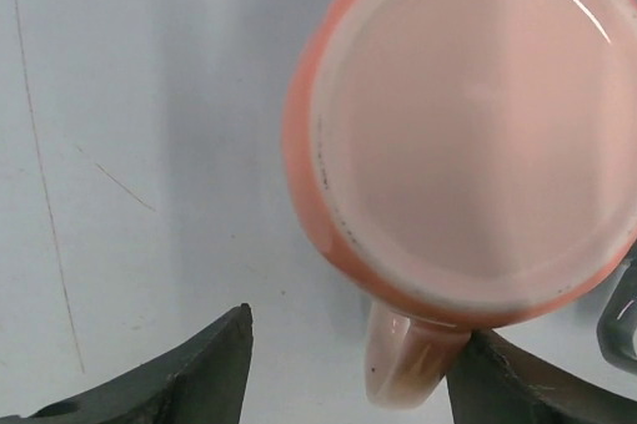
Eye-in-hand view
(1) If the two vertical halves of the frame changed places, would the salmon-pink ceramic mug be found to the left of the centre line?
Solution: yes
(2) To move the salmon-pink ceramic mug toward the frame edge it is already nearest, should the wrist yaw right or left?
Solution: left
